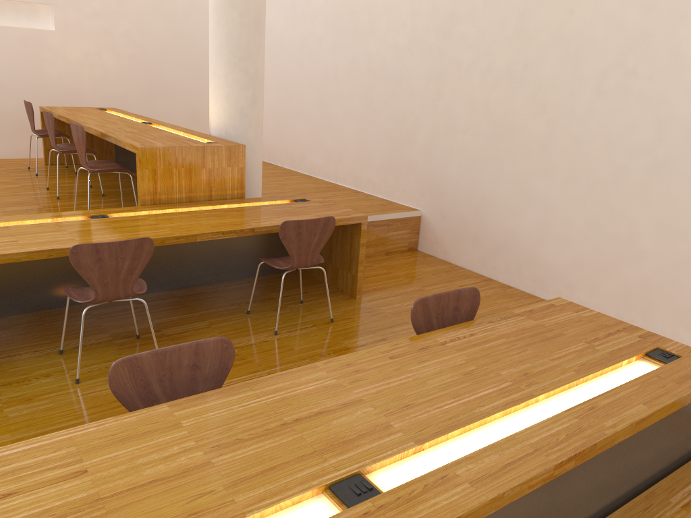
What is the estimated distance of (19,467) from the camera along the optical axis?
1.37 meters

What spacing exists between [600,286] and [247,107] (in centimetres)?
290

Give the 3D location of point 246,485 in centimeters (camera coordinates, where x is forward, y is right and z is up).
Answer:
(136, -22, -52)

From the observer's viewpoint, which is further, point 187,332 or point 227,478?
point 187,332

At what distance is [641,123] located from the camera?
3.73m

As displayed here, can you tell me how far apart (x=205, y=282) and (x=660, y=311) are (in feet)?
9.98

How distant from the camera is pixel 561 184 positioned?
13.9 ft

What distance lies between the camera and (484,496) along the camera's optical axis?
4.52 ft

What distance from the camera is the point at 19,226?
3.25 meters

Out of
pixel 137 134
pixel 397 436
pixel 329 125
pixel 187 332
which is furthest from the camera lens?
pixel 329 125

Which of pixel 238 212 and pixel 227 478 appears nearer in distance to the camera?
pixel 227 478

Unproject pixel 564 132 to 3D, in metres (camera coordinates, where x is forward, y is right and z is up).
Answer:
(4.17, 1.53, 0.88)

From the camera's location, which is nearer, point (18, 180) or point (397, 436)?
point (397, 436)

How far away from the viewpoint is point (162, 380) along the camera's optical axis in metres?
1.80

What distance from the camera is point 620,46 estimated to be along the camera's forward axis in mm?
3779

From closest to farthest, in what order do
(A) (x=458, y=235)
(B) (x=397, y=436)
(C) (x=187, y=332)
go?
(B) (x=397, y=436)
(C) (x=187, y=332)
(A) (x=458, y=235)

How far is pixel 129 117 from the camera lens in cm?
580

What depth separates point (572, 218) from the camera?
4206mm

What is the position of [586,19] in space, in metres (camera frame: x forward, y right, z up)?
(3.94, 1.59, 1.57)

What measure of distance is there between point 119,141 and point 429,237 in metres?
2.71

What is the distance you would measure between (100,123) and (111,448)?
4124 mm

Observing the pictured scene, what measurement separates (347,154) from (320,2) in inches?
64.6

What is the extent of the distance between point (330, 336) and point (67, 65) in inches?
199
